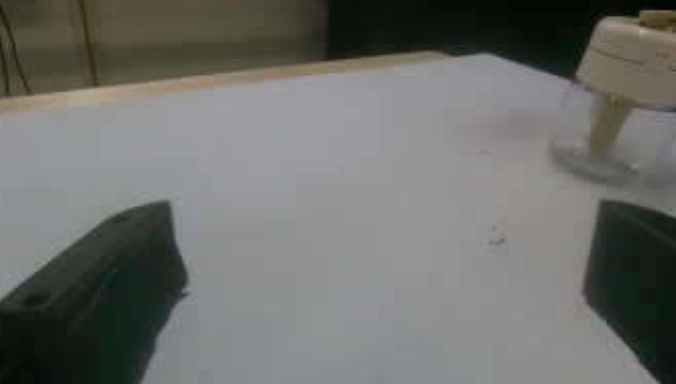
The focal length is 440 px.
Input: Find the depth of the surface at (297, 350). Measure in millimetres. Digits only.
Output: 188
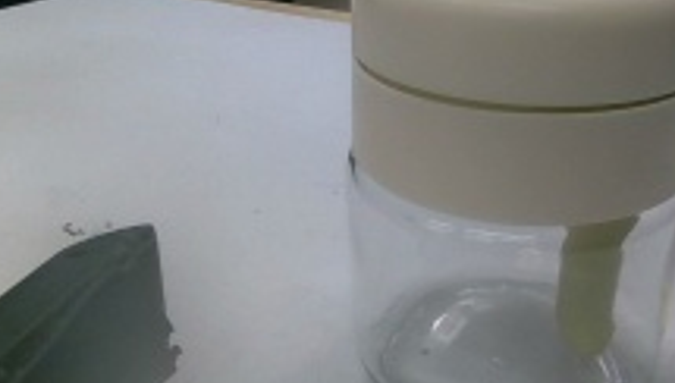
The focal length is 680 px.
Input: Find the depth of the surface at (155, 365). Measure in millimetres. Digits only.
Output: 83
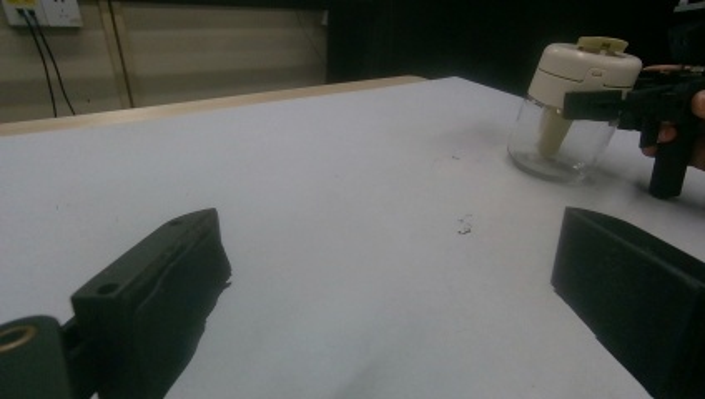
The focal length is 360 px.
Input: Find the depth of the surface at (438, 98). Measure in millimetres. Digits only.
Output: 551
